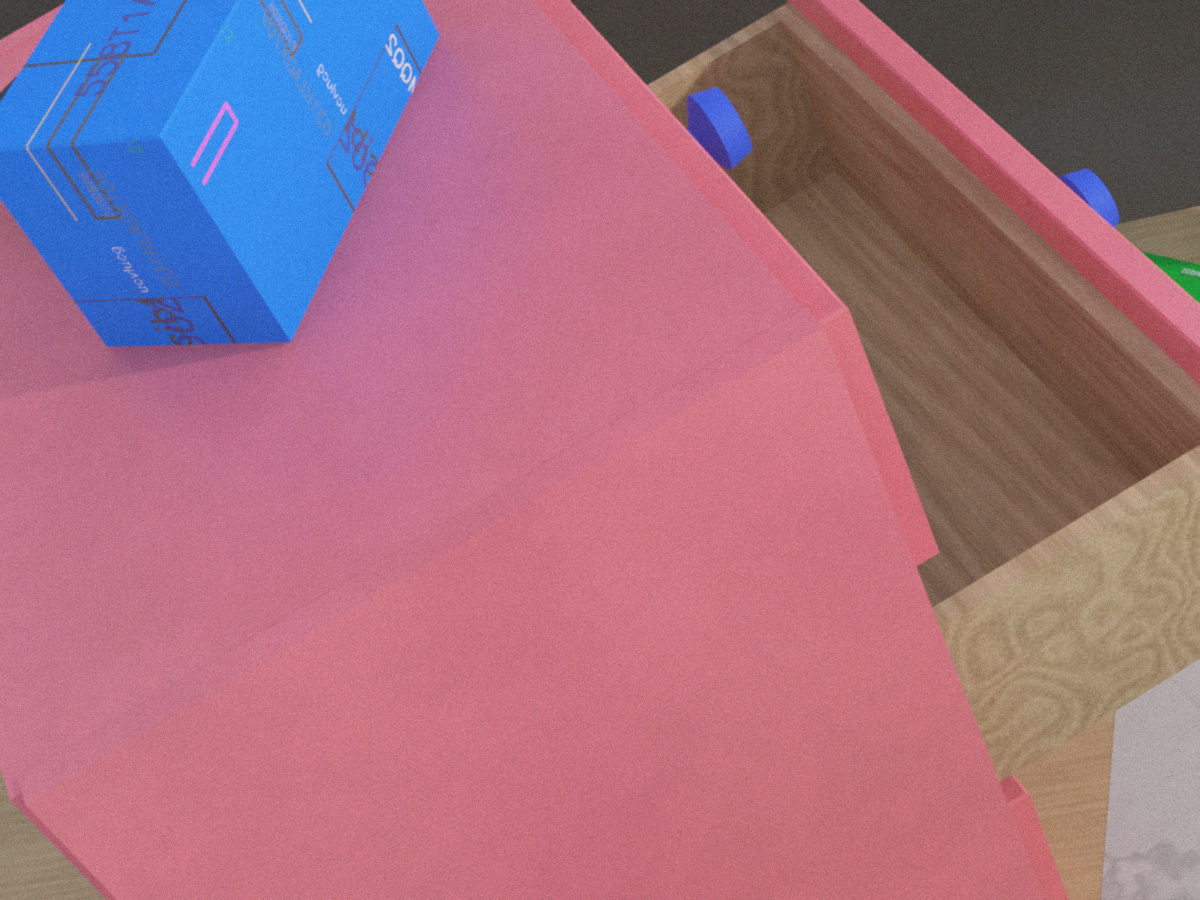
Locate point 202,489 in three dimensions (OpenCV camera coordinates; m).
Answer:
(-0.106, 0.011, 0.593)

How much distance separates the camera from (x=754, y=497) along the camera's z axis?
1.896ft

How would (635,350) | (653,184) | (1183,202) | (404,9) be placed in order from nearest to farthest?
(635,350) → (653,184) → (404,9) → (1183,202)

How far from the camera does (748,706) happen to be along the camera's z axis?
62.7cm

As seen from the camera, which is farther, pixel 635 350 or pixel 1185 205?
pixel 1185 205

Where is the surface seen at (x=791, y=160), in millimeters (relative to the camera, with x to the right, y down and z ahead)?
(81, -122, 936)

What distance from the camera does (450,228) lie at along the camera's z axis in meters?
0.630

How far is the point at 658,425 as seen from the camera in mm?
549

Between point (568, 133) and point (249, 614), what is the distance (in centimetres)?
17.6

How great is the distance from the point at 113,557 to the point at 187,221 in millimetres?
91

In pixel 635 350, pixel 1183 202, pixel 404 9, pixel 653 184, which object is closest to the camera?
pixel 635 350

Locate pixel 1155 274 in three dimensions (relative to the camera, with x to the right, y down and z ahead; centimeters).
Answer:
(17.6, -5.6, 70.4)

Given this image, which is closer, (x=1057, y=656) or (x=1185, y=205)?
(x=1057, y=656)

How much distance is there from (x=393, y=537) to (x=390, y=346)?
2.78 inches

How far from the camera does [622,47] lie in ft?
4.138

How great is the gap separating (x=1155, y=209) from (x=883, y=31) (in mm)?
553

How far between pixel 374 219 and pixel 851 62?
0.281 metres

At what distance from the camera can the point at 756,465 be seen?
0.571 metres

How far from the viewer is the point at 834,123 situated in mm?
904

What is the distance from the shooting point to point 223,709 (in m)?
0.546

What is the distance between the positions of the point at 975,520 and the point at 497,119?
0.819ft

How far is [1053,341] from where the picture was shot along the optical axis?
78.6 centimetres
